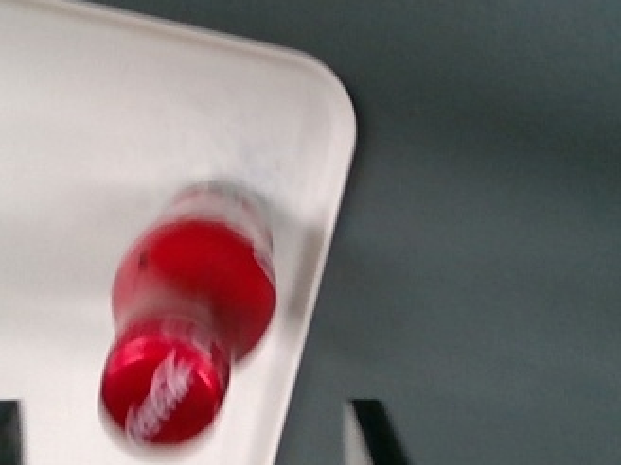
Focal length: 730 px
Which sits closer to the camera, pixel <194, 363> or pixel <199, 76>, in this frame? pixel <194, 363>
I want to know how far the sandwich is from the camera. can't see any sandwich
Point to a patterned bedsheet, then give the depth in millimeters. no patterned bedsheet visible
